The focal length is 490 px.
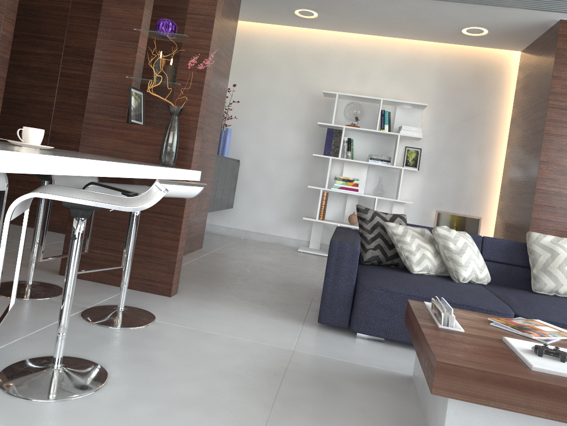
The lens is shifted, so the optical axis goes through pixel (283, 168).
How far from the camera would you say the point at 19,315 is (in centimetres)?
222

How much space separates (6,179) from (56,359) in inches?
30.0

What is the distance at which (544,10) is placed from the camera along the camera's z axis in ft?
13.7

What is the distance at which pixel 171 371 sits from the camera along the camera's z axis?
6.16 ft

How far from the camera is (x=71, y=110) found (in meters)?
4.37

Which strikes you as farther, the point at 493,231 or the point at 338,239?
the point at 493,231

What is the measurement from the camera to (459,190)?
18.1 ft

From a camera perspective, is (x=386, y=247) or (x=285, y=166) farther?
(x=285, y=166)

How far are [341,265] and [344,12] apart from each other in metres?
3.15

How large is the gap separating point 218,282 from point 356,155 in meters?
2.78

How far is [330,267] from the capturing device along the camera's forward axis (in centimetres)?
271

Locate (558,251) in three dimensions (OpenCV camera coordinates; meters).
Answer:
(1.79, 0.53, 3.18)

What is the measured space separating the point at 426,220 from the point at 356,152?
3.61 feet

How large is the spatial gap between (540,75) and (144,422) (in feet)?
14.9

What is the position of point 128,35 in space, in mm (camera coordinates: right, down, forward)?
(-943, -812, 2980)

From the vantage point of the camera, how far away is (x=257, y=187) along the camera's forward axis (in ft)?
19.2

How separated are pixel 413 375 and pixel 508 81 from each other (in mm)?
4263

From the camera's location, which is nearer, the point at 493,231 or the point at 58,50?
the point at 58,50

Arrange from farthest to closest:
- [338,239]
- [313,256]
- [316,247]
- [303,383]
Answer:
1. [316,247]
2. [313,256]
3. [338,239]
4. [303,383]

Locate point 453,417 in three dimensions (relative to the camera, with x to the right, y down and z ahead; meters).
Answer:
(0.53, 0.77, 1.52)

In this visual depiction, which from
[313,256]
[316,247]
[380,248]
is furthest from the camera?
[316,247]

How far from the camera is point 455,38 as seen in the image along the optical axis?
17.3 ft

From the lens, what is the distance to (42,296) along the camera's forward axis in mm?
2508
